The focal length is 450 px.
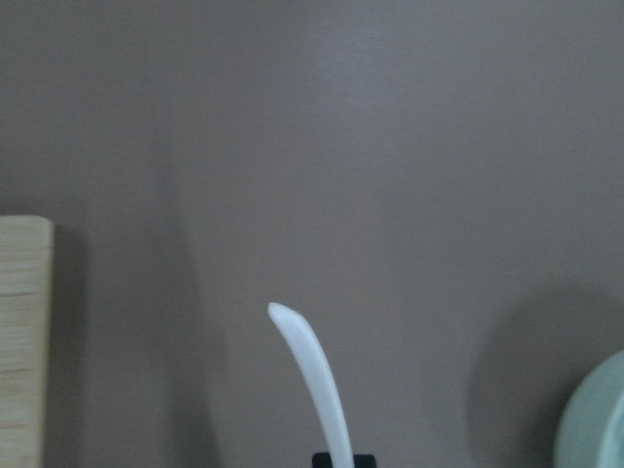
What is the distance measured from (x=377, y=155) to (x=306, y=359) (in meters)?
0.119

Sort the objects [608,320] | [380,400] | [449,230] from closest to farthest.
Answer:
[380,400] < [449,230] < [608,320]

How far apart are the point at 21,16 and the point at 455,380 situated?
0.289 m

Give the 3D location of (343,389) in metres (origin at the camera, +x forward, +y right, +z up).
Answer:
(0.233, 0.016, -0.078)

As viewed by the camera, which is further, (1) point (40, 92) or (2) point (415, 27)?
(2) point (415, 27)

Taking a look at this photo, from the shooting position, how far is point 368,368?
0.781ft

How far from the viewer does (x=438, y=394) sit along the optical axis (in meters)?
0.246

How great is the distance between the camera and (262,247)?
233mm

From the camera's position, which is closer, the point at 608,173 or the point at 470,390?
the point at 470,390

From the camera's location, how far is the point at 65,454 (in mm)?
197

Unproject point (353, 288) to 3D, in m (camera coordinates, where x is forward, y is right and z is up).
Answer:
(0.243, 0.022, -0.028)

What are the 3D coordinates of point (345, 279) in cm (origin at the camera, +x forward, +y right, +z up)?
(24.3, 1.8, -2.3)

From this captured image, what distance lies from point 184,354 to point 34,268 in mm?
77

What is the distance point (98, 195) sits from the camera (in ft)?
0.707

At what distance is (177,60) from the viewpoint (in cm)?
23.4

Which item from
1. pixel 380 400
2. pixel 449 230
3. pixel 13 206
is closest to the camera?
pixel 13 206

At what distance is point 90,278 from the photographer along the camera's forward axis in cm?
21.0

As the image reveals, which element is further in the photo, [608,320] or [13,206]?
[608,320]

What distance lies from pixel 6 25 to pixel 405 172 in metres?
0.215

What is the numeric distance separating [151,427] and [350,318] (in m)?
0.109

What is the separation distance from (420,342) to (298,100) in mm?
148

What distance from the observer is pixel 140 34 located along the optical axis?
9.09 inches

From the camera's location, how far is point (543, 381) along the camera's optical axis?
264mm
